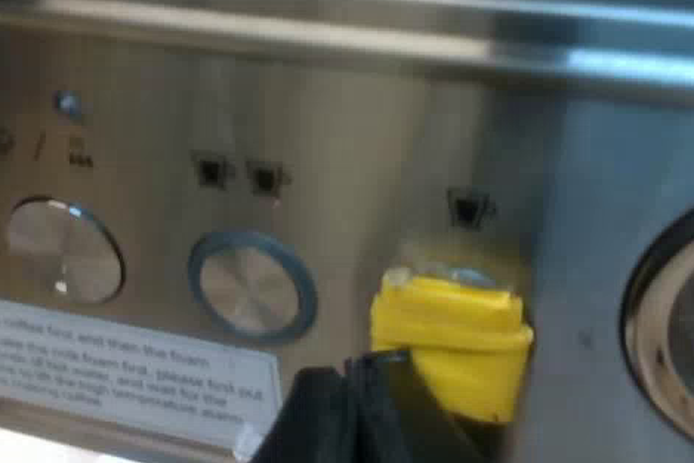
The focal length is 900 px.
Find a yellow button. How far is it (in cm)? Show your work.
Position in the image: (450, 324)
Opposite edges: (370, 331), (525, 363)
Span in pixels = sqrt((525 - 370)^2 + (363 - 331)^2) = 158 px
Real span ≈ 2.2 cm
Depth = focal length * real span / span in pixels = 900 * 2.2 / 158 = 12.5 cm
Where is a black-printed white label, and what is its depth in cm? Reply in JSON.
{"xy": [93, 364], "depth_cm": 15.4}
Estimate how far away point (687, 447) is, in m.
0.13
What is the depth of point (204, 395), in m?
0.15
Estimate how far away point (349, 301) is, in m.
0.13
